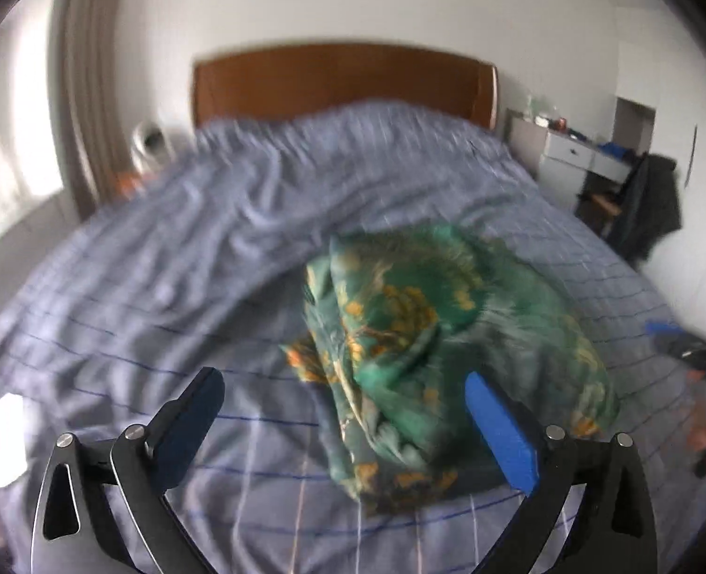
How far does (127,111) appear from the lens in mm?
1359

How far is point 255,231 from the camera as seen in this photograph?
447 mm

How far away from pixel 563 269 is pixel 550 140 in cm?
139.5

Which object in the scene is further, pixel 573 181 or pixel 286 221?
pixel 573 181

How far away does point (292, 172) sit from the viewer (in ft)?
2.497

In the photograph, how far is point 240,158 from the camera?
905 millimetres

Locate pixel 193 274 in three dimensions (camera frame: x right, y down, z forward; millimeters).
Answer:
(-211, -17, 344)

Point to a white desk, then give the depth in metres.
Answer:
(575, 155), 1.272 metres

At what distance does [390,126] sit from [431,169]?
17.18 inches

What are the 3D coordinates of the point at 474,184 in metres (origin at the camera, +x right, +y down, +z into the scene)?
(0.363, -0.303, 0.773)

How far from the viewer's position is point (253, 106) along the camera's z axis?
137.9 centimetres

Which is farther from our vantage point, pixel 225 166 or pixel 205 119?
pixel 205 119

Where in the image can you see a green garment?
(416,329)

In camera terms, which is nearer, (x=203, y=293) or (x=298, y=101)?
(x=203, y=293)

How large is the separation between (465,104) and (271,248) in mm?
1703

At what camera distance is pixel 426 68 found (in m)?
1.326

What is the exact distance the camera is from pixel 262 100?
136.6 centimetres

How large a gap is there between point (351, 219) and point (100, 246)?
50.5cm

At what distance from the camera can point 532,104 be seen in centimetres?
147.8

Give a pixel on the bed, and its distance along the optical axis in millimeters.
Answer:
[158,282], 327 millimeters

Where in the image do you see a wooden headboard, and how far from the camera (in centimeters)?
(345, 80), 134.7 centimeters
